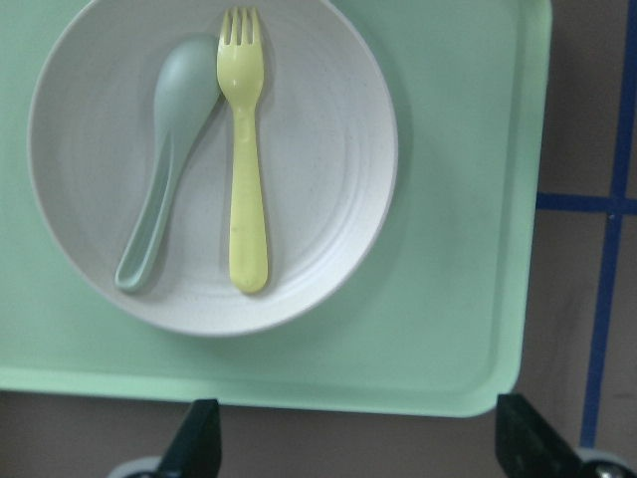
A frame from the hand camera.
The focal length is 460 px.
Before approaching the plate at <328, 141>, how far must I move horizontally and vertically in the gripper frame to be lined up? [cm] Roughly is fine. left: 1 cm and up: 10 cm
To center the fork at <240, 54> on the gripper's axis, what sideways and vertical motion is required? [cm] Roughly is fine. left: 6 cm and up: 15 cm
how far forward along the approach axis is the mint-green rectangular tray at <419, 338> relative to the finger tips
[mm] 122 mm
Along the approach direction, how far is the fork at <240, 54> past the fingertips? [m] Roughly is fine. 0.11 m
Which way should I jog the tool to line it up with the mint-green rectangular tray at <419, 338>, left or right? right
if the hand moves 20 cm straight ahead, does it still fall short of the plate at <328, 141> no
